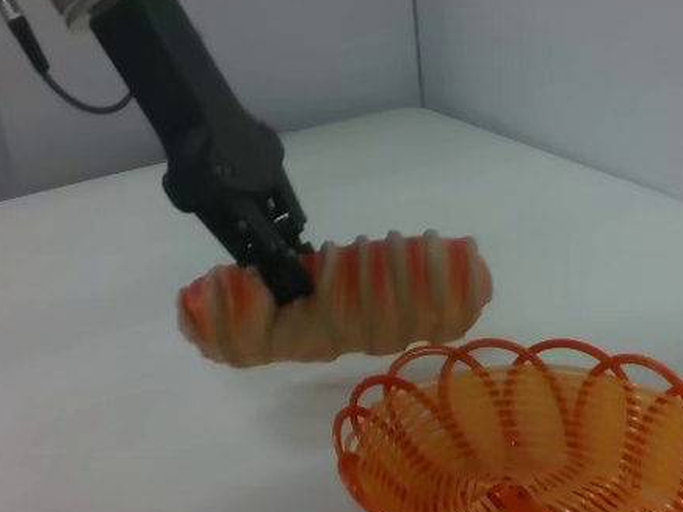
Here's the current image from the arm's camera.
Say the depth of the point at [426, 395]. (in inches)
16.3
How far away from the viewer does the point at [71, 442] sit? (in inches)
19.4
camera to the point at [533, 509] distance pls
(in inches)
14.9
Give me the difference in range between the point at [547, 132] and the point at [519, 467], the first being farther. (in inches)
16.2
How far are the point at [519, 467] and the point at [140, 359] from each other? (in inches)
10.2
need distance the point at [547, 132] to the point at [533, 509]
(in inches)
19.5
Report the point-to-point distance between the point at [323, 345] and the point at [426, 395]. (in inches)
2.5
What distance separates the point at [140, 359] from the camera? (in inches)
22.4
